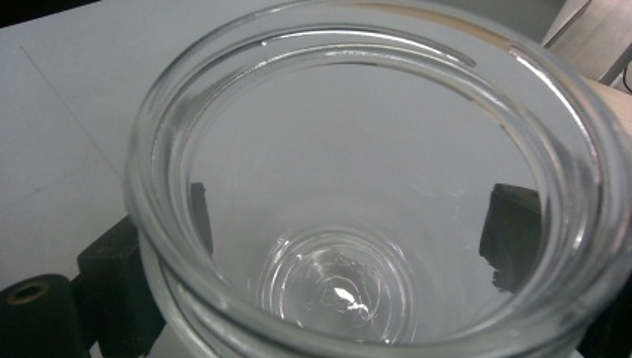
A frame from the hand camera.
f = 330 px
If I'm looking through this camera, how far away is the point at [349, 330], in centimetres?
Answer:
approximately 16.0 cm
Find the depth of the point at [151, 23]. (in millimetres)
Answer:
approximately 344 mm
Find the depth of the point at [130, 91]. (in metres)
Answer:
approximately 0.272 m
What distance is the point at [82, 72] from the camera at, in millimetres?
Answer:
approximately 286 mm
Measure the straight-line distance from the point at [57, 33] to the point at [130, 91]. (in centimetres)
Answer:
approximately 13.6 cm
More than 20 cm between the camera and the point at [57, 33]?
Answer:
yes
